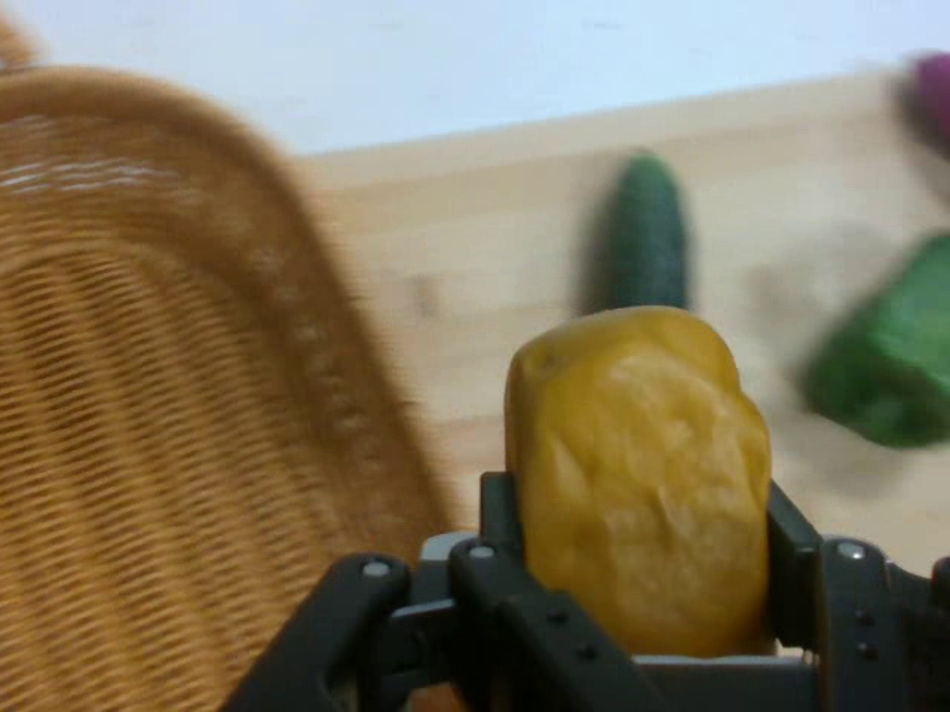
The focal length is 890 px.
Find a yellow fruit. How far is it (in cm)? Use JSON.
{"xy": [639, 476], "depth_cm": 14.5}
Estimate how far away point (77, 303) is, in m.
0.396
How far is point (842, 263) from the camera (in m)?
0.412
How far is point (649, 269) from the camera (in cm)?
38.8
